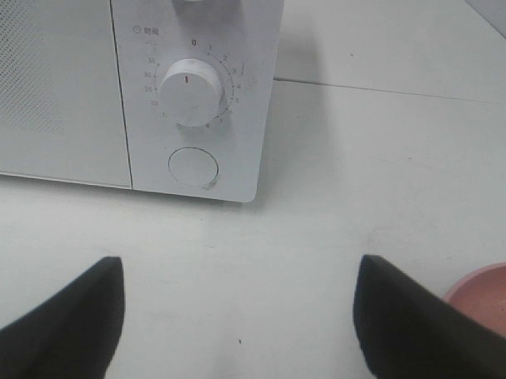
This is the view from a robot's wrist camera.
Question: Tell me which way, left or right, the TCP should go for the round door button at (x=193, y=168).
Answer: Left.

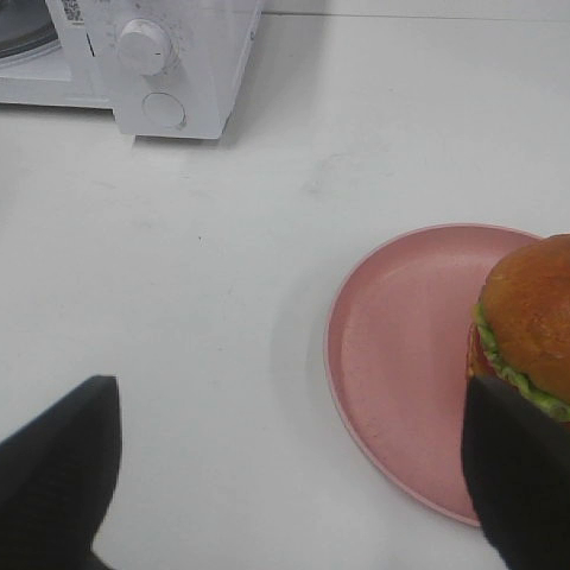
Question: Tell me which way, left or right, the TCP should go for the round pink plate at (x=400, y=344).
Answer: Right.

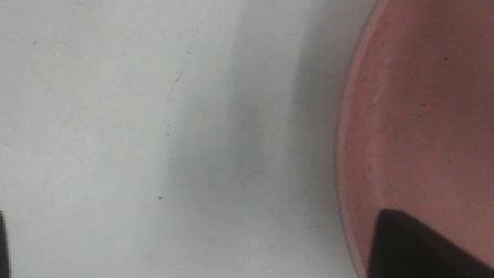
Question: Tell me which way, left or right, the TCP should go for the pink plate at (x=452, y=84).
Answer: Right.

